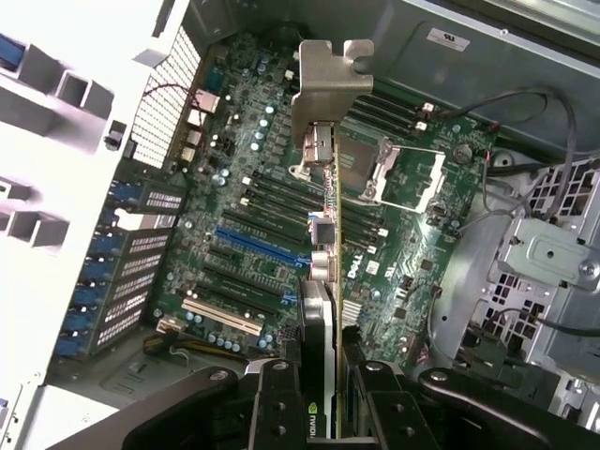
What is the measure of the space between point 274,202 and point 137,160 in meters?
0.141

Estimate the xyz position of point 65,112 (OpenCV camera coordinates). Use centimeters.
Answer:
(-25.8, -13.0, 40.2)

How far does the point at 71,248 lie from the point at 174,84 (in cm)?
15.6

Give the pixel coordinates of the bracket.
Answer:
(330, 80)

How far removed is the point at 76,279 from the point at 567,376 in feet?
1.321

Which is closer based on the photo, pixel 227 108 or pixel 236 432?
pixel 236 432

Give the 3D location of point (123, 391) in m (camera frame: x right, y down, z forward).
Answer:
(-0.131, 0.120, 0.272)

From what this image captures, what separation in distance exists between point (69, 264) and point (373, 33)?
0.974 feet

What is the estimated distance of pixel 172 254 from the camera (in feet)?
1.288

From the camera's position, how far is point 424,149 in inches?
15.13

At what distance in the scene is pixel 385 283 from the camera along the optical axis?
0.396m

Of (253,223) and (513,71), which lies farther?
(253,223)

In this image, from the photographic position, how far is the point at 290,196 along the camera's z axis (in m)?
0.390

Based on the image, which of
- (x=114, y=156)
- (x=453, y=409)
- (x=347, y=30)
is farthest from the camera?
(x=347, y=30)

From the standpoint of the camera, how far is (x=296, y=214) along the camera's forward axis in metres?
0.390

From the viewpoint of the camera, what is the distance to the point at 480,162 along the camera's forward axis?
1.295 feet

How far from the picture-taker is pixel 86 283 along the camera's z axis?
280 mm

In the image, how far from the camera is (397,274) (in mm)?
396
